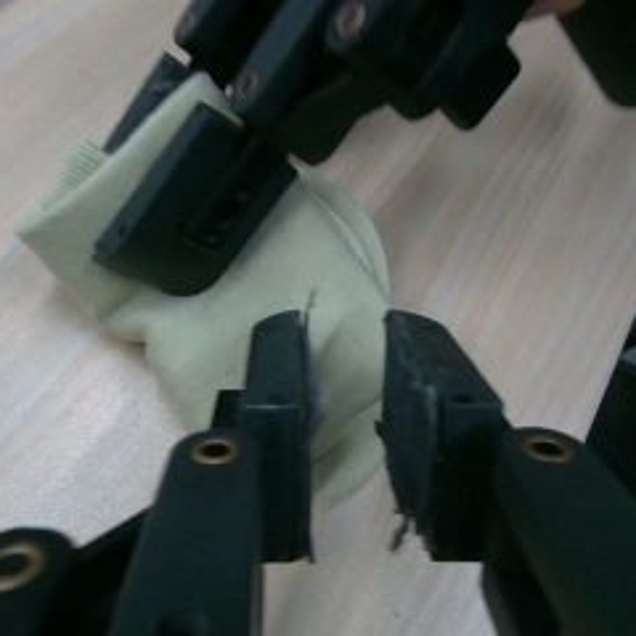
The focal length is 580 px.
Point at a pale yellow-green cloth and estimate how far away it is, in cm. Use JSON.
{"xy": [314, 258], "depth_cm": 11.2}
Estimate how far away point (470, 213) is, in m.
0.168
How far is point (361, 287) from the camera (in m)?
0.110
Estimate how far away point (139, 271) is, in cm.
12.0
